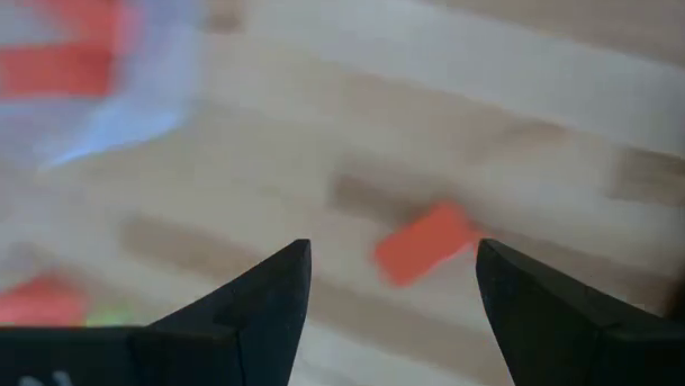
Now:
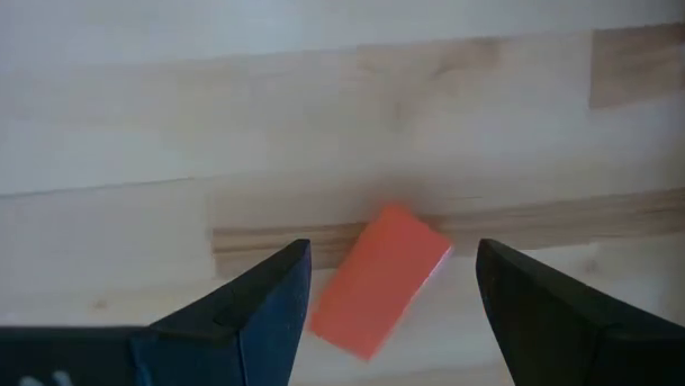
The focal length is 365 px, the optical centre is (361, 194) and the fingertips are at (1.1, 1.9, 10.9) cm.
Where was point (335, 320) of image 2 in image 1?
[390, 257]
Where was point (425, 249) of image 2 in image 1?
[459, 236]
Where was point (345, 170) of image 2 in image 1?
[433, 171]
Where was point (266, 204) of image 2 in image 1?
[378, 172]
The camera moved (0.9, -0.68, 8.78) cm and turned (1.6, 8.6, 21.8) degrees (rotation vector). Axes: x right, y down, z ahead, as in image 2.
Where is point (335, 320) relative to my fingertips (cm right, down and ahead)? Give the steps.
Same point in image 1: (390, 257)
Lens distortion: small
Without the rotation = (390, 257) rotated by (-1.6, -8.6, -21.8) degrees = (360, 262)
Parallax in y = 262 − 320 = -58 px
Pixels from centre = 262 − 194 = 68 px
Depth = (focal length × move down − pixels from centre × move ahead) ÷ parallax = (365 × (-0.68) − 68 × 8.78) ÷ (-58) = (-248.2 − 597.04) ÷ (-58) = -845.24 ÷ (-58) = 14.6 cm
Right of the camera = (x − centre x) × depth ÷ focal length = (335 − 361) × 14.6 ÷ 365 = -1.0 cm
Down from the camera = (y − centre y) × depth ÷ focal length = (320 − 194) × 14.6 ÷ 365 = 5.0 cm
From the fingertips = (right, down, depth) − fingertips = (-1.0, 5.0, 14.6) − (1.1, 1.9, 10.9) = (-2.1, 3.1, 3.7) cm
If I closed now, would that point be between the fingertips? no
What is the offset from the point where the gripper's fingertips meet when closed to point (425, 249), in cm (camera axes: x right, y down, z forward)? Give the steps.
Same point in image 1: (459, 236)
Lens distortion: small
Without the rotation = (459, 236) rotated by (-1.6, -8.6, -21.8) degrees = (414, 216)
Parallax in y = 216 − 249 = -33 px
Pixels from centre = 216 − 194 = 22 px
Depth = (focal length × move down − pixels from centre × move ahead) ÷ parallax = (365 × (-0.68) − 22 × 8.78) ÷ (-33) = (-248.2 − 193.16) ÷ (-33) = -441.36 ÷ (-33) = 13.4 cm
Right of the camera = (x − centre x) × depth ÷ focal length = (425 − 361) × 13.4 ÷ 365 = 2.3 cm
Down from the camera = (y − centre y) × depth ÷ focal length = (249 − 194) × 13.4 ÷ 365 = 2.0 cm
From the fingertips = (right, down, depth) − fingertips = (2.3, 2.0, 13.4) − (1.1, 1.9, 10.9) = (1.2, 0.1, 2.5) cm
If I closed now, would that point be between the fingertips? no
